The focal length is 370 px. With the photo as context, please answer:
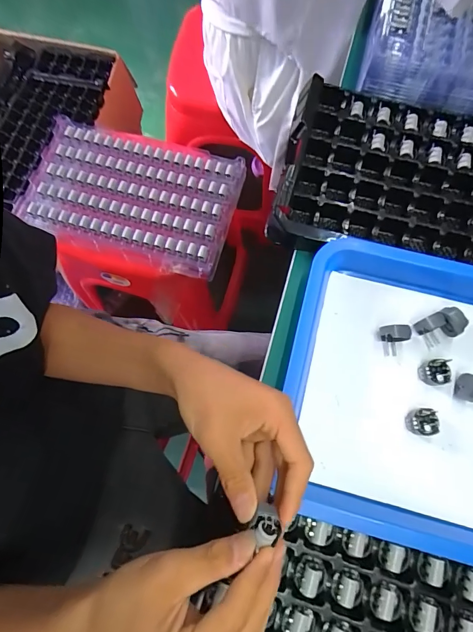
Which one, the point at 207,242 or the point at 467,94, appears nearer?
the point at 467,94

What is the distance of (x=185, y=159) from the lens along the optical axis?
68.8 cm

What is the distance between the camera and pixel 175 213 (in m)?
0.658

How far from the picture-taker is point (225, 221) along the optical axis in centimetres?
65.4

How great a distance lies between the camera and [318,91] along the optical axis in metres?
0.435

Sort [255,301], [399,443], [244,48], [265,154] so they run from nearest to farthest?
[399,443], [244,48], [265,154], [255,301]

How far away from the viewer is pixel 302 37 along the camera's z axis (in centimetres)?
69.6

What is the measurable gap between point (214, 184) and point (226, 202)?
4.2cm

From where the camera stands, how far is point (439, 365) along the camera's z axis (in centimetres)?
36.2

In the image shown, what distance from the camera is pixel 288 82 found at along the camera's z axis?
604 mm

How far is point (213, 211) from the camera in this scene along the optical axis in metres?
0.660

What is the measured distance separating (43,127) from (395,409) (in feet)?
3.023

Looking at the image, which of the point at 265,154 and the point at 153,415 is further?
the point at 265,154

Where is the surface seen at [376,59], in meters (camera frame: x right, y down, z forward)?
(0.153, -0.281, 0.405)

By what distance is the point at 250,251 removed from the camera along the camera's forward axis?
1247 millimetres

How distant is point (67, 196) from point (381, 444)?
64.3 centimetres

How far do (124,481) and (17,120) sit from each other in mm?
850

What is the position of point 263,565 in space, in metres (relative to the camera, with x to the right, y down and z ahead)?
(0.016, 0.152, 0.225)

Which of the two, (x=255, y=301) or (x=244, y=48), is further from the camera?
(x=255, y=301)

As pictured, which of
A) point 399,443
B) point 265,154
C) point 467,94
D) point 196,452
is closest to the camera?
point 399,443

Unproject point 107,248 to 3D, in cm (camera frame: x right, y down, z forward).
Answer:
(-22.7, -11.8, 64.8)

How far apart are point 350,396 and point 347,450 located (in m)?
0.050

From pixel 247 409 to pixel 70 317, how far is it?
0.699 feet
